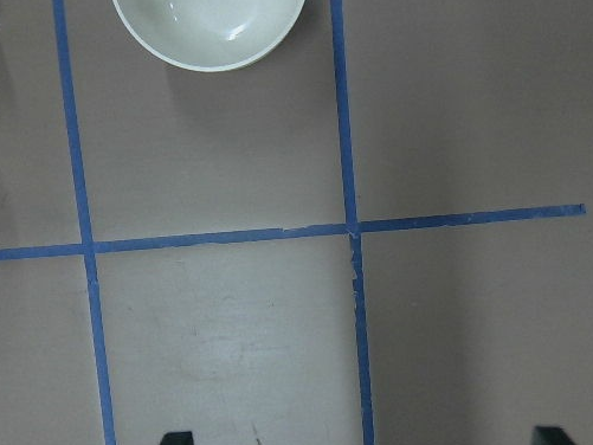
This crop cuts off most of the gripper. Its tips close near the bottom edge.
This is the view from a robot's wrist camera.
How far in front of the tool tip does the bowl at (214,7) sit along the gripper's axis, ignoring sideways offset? 33.9 centimeters
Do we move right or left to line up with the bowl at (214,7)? Left
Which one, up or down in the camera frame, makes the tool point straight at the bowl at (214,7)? Up
